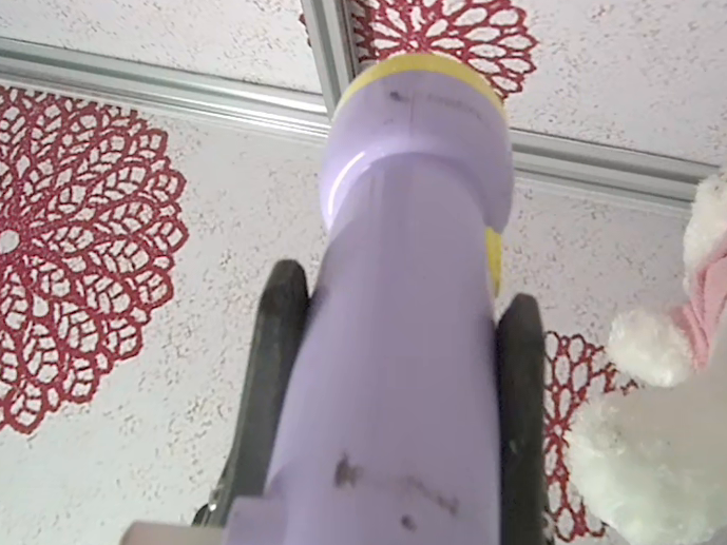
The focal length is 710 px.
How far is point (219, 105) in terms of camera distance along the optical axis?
750 millimetres

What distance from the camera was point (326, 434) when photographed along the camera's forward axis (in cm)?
9.8

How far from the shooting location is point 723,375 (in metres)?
0.384

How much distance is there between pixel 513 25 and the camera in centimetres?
55.7

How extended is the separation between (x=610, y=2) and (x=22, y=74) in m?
0.627

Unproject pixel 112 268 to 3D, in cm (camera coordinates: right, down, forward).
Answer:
(-25.3, -0.5, 72.3)

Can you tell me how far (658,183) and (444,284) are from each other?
61.2cm

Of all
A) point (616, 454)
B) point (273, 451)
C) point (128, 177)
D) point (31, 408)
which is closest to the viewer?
point (273, 451)

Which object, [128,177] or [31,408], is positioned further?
[128,177]

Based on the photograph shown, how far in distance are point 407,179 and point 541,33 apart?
1.527ft

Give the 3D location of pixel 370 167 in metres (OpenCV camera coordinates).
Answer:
(0.002, -0.020, 0.145)

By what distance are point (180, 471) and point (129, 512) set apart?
0.055 meters

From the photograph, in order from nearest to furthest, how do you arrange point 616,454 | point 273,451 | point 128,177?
point 273,451
point 616,454
point 128,177

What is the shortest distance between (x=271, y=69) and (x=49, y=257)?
290 millimetres

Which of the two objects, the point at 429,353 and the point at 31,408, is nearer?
the point at 429,353

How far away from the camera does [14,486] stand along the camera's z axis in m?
0.659

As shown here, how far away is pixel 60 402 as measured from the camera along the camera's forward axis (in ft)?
2.239

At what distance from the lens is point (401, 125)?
0.145 meters

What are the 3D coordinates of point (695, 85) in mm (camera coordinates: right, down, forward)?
(268, -140, 561)

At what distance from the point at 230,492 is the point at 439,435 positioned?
39mm

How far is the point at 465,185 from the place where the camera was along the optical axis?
0.145m

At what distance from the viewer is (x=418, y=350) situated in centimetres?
10.8
